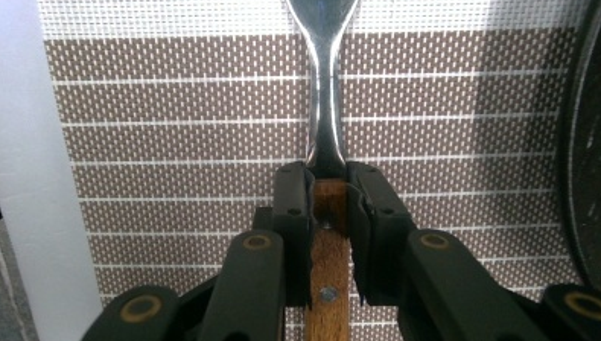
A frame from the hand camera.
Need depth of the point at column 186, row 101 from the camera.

0.100 m

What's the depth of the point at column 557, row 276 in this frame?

0.120 m

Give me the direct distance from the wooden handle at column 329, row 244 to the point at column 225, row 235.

0.045 m

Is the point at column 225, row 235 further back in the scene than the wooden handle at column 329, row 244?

yep

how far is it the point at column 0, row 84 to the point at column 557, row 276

0.196 m

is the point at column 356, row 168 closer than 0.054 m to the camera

nope

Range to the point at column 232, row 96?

0.100 m

